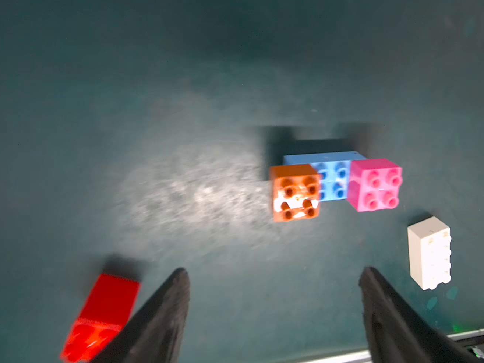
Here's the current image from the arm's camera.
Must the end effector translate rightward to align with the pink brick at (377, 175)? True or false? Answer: True
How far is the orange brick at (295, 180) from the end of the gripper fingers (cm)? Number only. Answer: 7.7
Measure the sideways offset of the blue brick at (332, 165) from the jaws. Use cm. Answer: 4.3 to the right
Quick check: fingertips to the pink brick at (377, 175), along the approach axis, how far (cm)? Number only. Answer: 8.4
